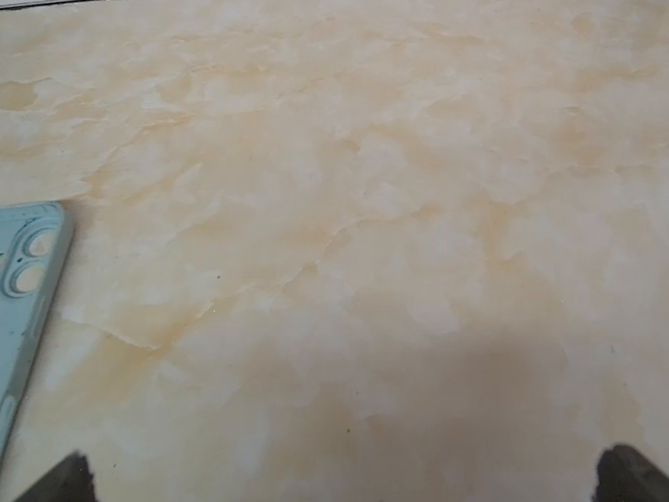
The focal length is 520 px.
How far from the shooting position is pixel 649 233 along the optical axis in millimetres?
227

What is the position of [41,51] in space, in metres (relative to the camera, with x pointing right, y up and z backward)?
(-0.195, 0.126, -0.337)

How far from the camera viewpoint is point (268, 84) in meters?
0.302

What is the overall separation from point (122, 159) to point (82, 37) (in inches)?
5.08

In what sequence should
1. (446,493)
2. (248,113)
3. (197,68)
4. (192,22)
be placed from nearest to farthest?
(446,493)
(248,113)
(197,68)
(192,22)

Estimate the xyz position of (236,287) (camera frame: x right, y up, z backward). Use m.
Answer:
(-0.042, -0.013, -0.226)

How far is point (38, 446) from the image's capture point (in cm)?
19.6

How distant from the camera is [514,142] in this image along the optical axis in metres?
0.263

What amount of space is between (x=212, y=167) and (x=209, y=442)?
0.129 meters

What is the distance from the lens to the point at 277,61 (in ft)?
1.033

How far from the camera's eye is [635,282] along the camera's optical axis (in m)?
0.214

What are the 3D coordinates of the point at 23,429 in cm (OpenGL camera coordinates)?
(-11.2, -5.9, -19.9)

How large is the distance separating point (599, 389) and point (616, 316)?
0.031m

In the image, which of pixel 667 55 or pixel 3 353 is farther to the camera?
pixel 667 55

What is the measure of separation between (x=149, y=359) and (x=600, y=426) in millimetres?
167

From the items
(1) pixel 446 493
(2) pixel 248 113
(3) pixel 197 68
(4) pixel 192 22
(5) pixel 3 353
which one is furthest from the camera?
(4) pixel 192 22

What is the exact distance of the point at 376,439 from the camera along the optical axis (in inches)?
7.43

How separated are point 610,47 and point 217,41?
249 millimetres

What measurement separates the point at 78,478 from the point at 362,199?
17.4 cm

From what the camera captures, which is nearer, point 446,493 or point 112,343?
point 446,493

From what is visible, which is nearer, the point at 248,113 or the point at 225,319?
the point at 225,319

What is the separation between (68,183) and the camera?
0.267 metres

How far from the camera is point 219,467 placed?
18.7 cm
